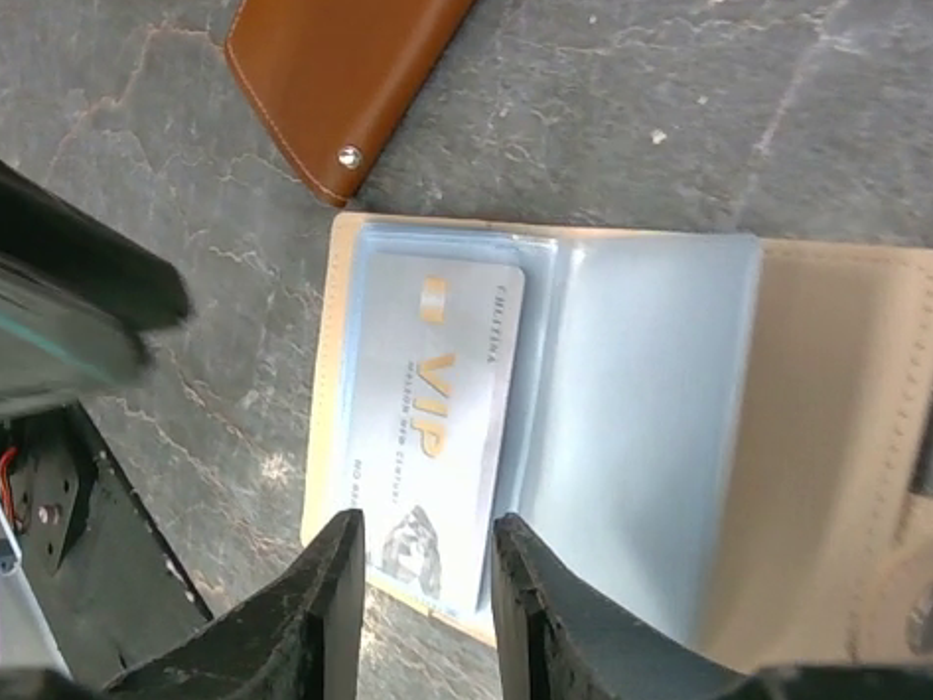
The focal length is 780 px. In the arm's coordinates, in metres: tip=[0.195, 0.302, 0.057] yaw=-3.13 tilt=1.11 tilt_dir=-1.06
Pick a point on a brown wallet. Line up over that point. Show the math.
Brown wallet: at (352, 40)
Where the gripper would land: (561, 514)
Error right in the picture ≈ -0.052 m
Error up in the picture ≈ 0.126 m
Picture right, in the arm's axes = (cos(yaw), sin(yaw)) = (cos(-3.13), sin(-3.13)) = (-1.000, -0.012)
Picture up, in the arm's axes = (-sin(yaw), cos(yaw)) = (0.012, -1.000)
Move = error right × picture right + error up × picture up = -0.052 × (-1.000, -0.012) + 0.126 × (0.012, -1.000) = (0.054, -0.125) m
Target = tip + move = (0.195, 0.302) + (0.054, -0.125) = (0.249, 0.177) m
Length of the move = √(0.054² + (-0.125)²) = 0.136 m
Lined up before the move (within 0.02 m)? 0.136 ≥ 0.02, so no
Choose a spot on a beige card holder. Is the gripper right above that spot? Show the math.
Beige card holder: at (835, 419)
Where the gripper would land: (561, 514)
Error right in the picture ≈ 0.062 m
Error up in the picture ≈ 0.019 m
Picture right, in the arm's axes = (cos(yaw), sin(yaw)) = (cos(-3.13), sin(-3.13)) = (-1.000, -0.012)
Picture up, in the arm's axes = (-sin(yaw), cos(yaw)) = (0.012, -1.000)
Move = error right × picture right + error up × picture up = 0.062 × (-1.000, -0.012) + 0.019 × (0.012, -1.000) = (-0.062, -0.020) m
Target = tip + move = (0.195, 0.302) + (-0.062, -0.020) = (0.133, 0.282) m
Length of the move = √((-0.062)² + (-0.020)²) = 0.065 m
Lined up (within 0.02 m)? 0.065 ≥ 0.02, so no
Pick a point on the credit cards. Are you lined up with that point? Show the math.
Credit cards: at (442, 424)
Where the gripper would land: (561, 514)
Error right in the picture ≈ -0.028 m
Error up in the picture ≈ 0.021 m
Picture right, in the arm's axes = (cos(yaw), sin(yaw)) = (cos(-3.13), sin(-3.13)) = (-1.000, -0.012)
Picture up, in the arm's axes = (-sin(yaw), cos(yaw)) = (0.012, -1.000)
Move = error right × picture right + error up × picture up = -0.028 × (-1.000, -0.012) + 0.021 × (0.012, -1.000) = (0.028, -0.021) m
Target = tip + move = (0.195, 0.302) + (0.028, -0.021) = (0.223, 0.281) m
Length of the move = √(0.028² + (-0.021)²) = 0.035 m
Lined up (within 0.02 m)? 0.035 ≥ 0.02, so no
